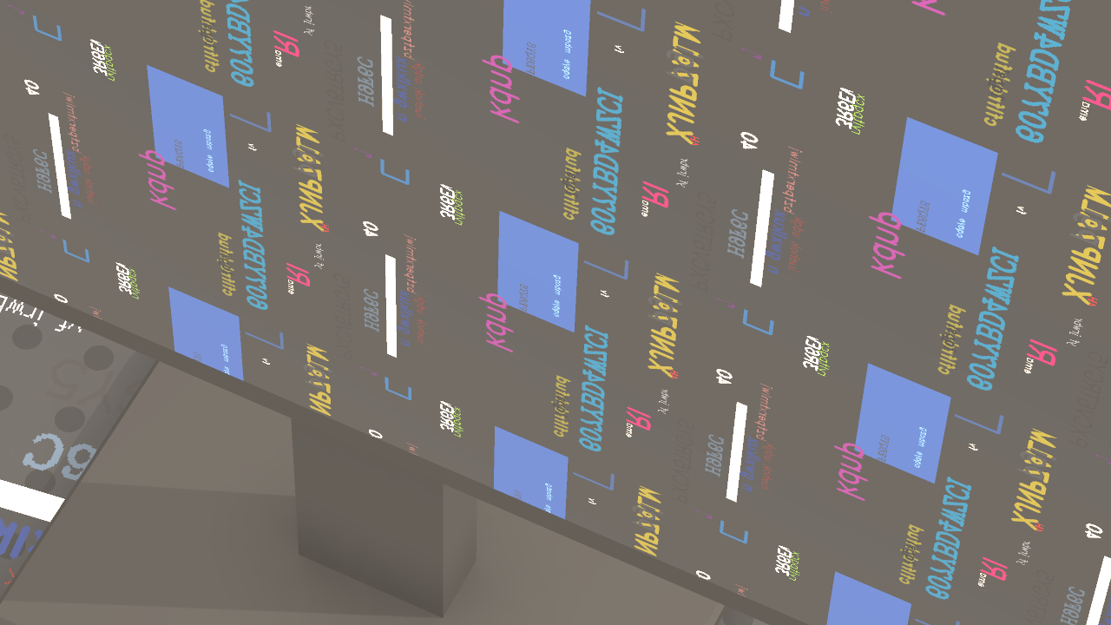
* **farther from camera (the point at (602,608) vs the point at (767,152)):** the point at (602,608)
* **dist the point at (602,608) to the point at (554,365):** 202 mm
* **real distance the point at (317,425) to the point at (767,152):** 273 mm
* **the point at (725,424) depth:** 1182 mm
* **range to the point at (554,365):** 1200 mm
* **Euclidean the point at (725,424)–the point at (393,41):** 159 mm
